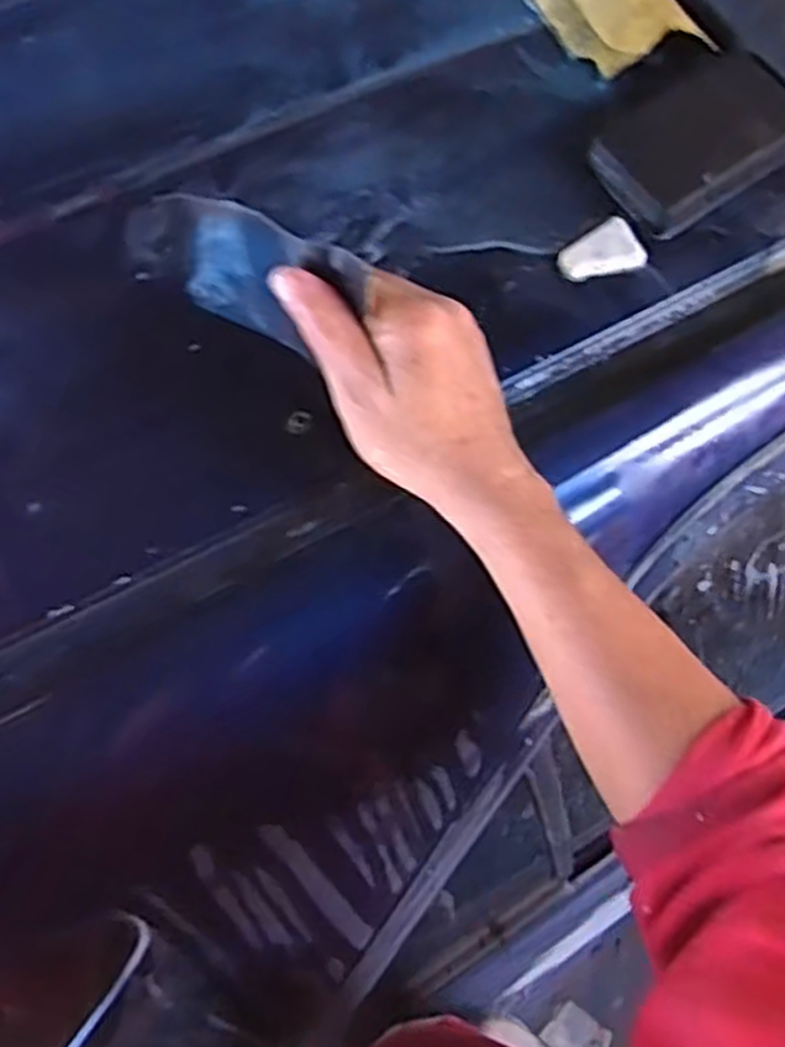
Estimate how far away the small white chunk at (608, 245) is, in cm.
52.4
